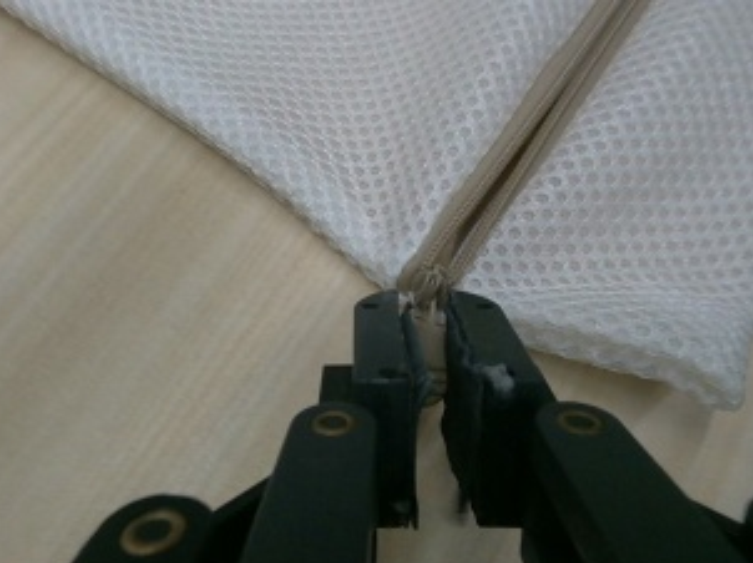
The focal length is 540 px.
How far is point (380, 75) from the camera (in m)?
0.16
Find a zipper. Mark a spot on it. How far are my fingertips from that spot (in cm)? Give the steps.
Where the fingertips would meet: at (425, 335), depth ≈ 11.4 cm
Zipper: at (524, 163), depth ≈ 13.3 cm
Ahead = object depth − fingertip depth = 13.3 − 11.4 = 1.9 cm
Right of the fingertips ≈ 2.6 cm
Down from the fingertips ≈ -4.1 cm
Total distance = √(ahead² + right² + down²) = √(1.9² + 2.6² + (-4.1)²) = 5.2 cm
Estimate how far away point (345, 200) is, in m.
0.14
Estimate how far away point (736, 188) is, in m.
0.14
